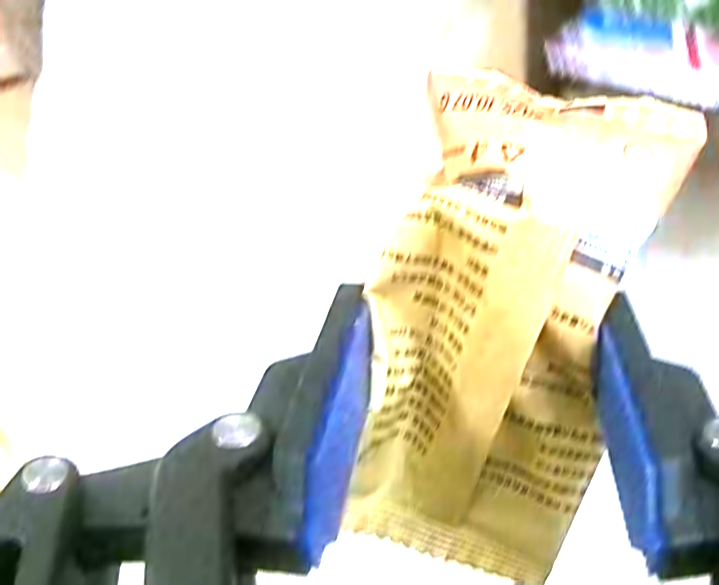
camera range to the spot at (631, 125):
11 centimetres
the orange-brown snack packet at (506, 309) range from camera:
11 centimetres
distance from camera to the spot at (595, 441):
11 centimetres
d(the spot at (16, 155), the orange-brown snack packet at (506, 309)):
90 centimetres
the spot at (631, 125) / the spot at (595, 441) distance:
6 centimetres
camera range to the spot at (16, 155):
83 centimetres
